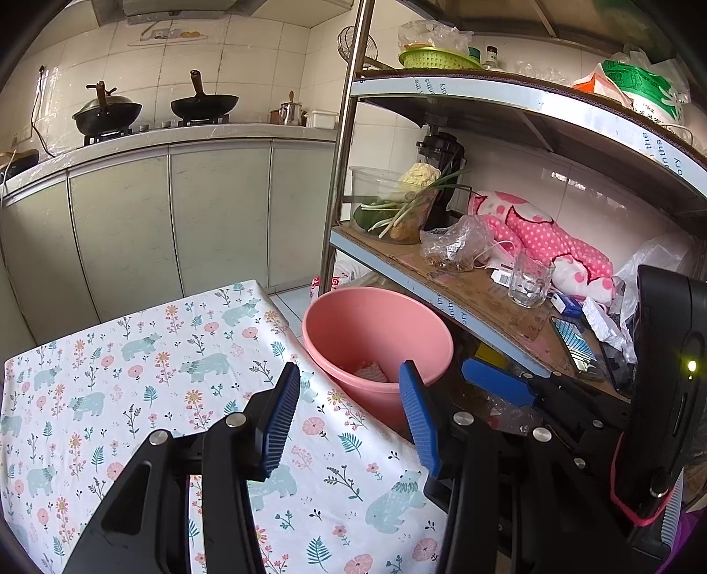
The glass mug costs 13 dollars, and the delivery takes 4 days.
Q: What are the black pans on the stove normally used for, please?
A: Cooking food
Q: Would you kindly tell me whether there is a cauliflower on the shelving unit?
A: Yes, there is.
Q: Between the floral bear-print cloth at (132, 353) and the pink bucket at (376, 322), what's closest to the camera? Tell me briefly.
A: The floral bear-print cloth is the nearer one.
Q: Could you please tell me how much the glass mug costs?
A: 13 dollars
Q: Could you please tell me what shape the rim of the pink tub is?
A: The rim of the pink tub is round.
